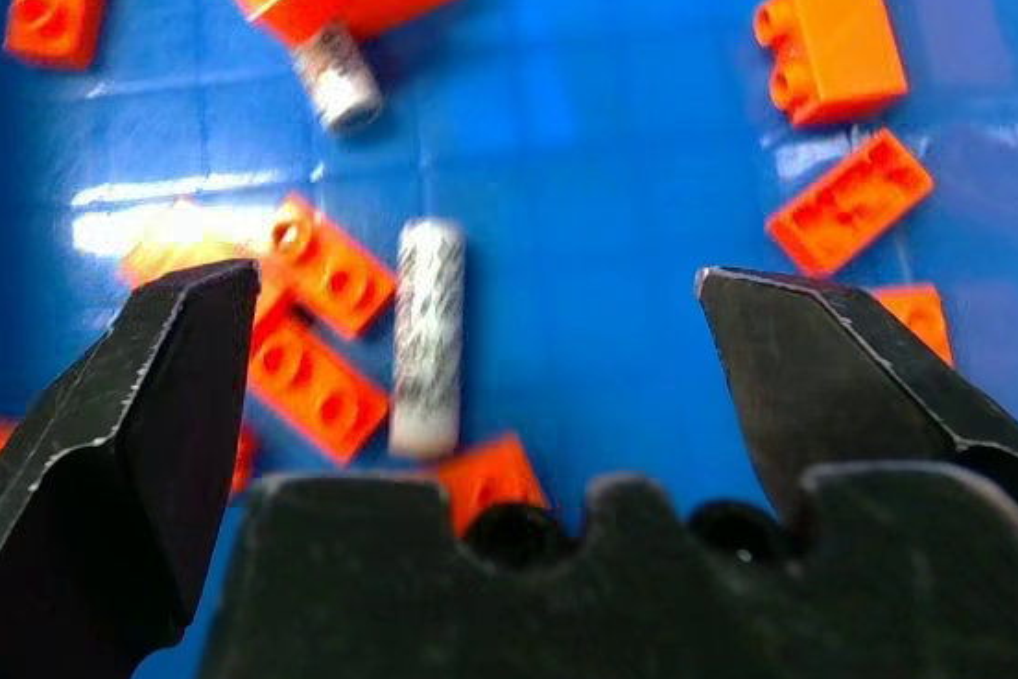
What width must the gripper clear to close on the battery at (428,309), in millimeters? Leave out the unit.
14
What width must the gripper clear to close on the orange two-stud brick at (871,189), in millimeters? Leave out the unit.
17
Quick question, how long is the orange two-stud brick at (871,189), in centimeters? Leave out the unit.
3.2
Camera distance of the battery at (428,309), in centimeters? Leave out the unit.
15.3
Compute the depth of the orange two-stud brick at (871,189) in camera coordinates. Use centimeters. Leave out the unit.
15.7
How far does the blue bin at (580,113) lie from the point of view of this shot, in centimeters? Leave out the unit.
17.3
